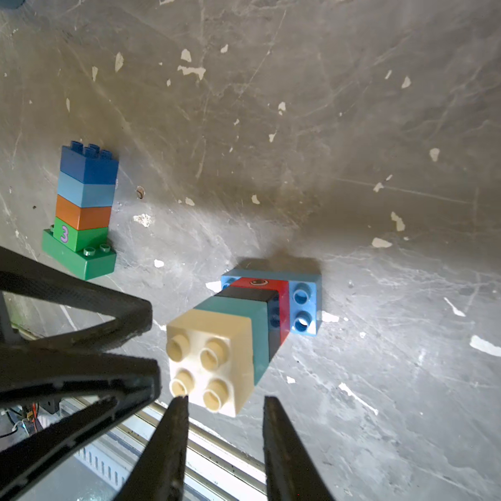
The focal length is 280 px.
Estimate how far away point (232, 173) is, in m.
0.199
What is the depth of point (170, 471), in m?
0.072
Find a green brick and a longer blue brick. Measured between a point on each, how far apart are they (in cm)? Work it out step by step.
Green brick: pixel (89, 266), depth ≈ 24.3 cm
Longer blue brick: pixel (86, 195), depth ≈ 23.0 cm
Gap in the image plane ≈ 5.5 cm
Depth gap = 24.3 − 23.0 = 1.3 cm
Distance = √(gap in the image plane² + depth gap²) = √(5.5² + 1.3²) = 5.7 cm
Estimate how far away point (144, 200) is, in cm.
23.9
